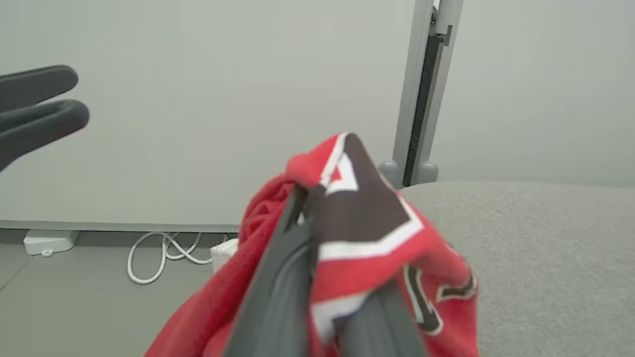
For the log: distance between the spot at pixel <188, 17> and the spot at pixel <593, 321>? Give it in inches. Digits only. 25.1
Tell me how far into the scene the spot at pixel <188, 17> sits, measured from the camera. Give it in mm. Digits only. 596
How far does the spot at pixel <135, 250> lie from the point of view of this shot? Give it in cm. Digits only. 84.1
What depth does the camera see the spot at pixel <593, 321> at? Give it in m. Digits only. 0.267
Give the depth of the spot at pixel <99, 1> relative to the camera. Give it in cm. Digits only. 58.1
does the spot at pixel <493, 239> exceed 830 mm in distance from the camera No
